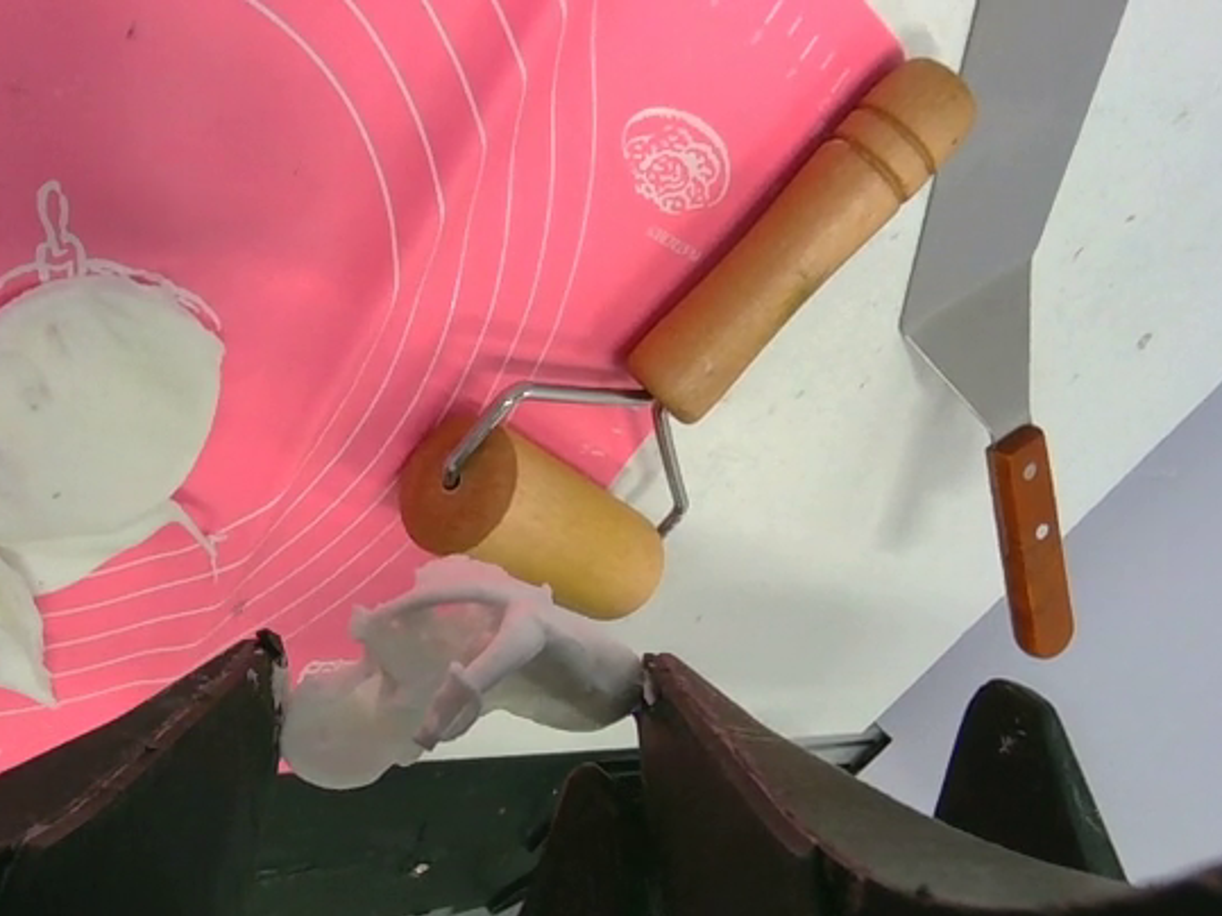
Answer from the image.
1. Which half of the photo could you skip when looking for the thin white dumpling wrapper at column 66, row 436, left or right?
Right.
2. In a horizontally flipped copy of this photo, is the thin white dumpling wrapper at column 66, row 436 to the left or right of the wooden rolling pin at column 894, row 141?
Right.
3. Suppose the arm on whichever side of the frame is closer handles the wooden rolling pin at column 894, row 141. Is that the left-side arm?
No.
